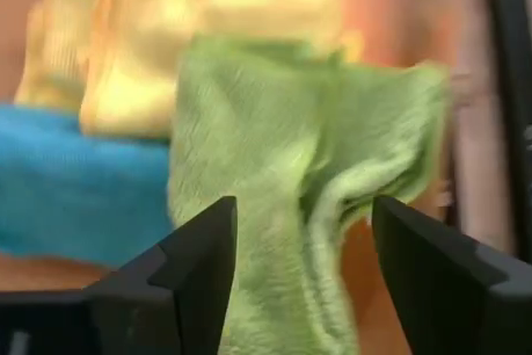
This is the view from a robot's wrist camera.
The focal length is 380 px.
Compared with the yellow towel seen at (128, 42), the lime green towel seen at (290, 146) sits to the right in the photo.
The correct sideways move for the gripper to avoid the teal towel seen at (35, 181) is to the right.
Along the image's vertical axis, the teal towel seen at (35, 181) is displaced from the yellow towel seen at (128, 42) in this direction: down.
Toward the yellow towel seen at (128, 42), the lime green towel seen at (290, 146) must move in the image in this vertical direction: up.
